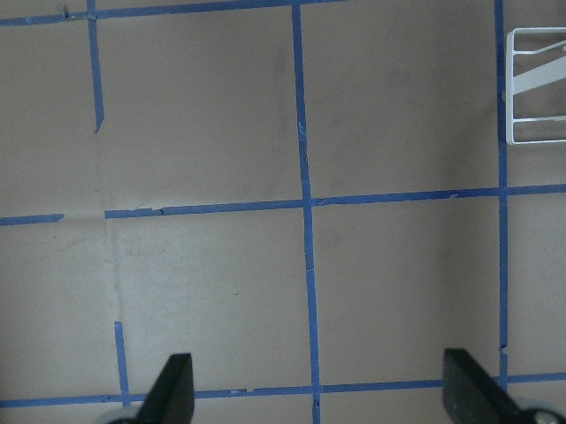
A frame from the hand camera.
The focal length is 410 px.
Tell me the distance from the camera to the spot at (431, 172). Maybe 49.7 cm.
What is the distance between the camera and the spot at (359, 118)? Its depth is about 49.2 cm.
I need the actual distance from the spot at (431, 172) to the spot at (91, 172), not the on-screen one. ~41.4 cm
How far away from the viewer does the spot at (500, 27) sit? Estimated at 47.9 cm.
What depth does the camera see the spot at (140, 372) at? 52.8 cm, roughly.
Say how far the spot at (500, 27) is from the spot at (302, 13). That's roughly 23.3 cm.
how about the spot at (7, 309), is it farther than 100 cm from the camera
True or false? False.
